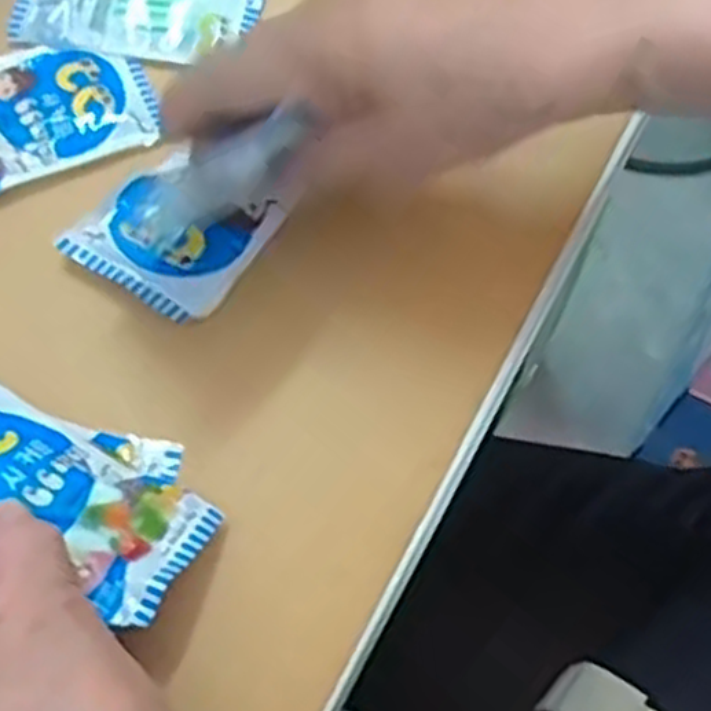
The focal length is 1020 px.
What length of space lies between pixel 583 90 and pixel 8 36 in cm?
25.6

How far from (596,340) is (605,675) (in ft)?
2.26

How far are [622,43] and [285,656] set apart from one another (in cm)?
22.4

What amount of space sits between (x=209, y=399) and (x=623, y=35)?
183 millimetres

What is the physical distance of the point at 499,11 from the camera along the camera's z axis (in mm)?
302

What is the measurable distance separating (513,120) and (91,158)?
180 mm

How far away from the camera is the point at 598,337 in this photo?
106.8 cm

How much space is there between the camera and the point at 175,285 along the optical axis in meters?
0.38

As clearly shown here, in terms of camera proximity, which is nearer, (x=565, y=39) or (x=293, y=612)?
(x=565, y=39)

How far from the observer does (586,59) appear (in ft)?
0.99

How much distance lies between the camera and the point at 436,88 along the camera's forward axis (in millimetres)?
308

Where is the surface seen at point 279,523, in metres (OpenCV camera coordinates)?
(-0.027, 0.059, 0.359)

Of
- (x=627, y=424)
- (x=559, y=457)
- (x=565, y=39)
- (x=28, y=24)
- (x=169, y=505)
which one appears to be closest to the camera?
(x=565, y=39)

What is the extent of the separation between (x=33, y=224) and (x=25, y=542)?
14.7 centimetres

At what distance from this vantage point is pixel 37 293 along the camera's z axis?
381 mm

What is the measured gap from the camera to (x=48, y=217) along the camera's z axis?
1.286ft

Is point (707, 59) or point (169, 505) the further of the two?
point (169, 505)

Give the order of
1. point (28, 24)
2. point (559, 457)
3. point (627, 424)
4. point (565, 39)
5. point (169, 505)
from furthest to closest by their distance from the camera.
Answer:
point (627, 424) → point (559, 457) → point (28, 24) → point (169, 505) → point (565, 39)

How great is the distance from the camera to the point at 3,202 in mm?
397

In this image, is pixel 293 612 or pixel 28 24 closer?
pixel 293 612

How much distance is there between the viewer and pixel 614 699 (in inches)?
15.45

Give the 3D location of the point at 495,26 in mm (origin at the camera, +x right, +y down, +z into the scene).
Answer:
(41, -97, 301)

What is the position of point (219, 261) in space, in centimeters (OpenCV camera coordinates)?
(-5.1, -3.5, 38.2)
